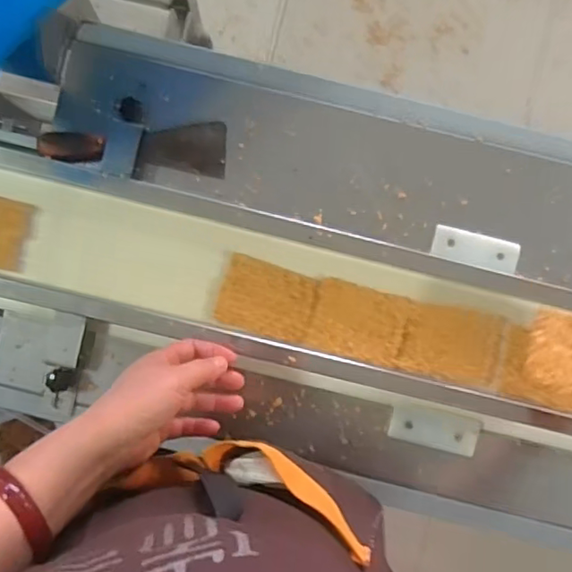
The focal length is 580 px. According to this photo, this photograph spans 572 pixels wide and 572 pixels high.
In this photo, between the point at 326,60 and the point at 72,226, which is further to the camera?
the point at 326,60

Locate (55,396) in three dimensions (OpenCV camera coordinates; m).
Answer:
(-0.227, 0.108, 0.563)

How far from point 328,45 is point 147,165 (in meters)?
0.877

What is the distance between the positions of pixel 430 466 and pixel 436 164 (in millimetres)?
296

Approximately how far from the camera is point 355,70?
1313 millimetres

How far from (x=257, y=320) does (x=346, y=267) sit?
0.332 feet

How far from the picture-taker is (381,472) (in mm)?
570

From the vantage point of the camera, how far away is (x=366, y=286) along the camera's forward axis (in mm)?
571

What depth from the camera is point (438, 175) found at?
0.578 metres

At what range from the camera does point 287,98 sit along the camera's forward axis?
570 millimetres

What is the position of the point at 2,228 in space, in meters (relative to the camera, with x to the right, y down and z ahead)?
(-0.277, -0.056, 0.561)

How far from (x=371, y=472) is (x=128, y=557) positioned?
0.331 meters

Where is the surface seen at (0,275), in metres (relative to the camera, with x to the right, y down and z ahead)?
(-0.274, -0.010, 0.551)

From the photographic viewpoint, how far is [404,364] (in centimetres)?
56.6

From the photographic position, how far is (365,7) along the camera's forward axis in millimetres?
1318

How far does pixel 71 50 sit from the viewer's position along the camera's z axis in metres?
0.578

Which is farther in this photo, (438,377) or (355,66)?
(355,66)

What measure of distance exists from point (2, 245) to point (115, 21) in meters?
0.880

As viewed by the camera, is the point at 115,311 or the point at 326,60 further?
the point at 326,60

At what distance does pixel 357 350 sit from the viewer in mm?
565

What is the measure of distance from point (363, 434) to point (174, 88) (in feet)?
1.264
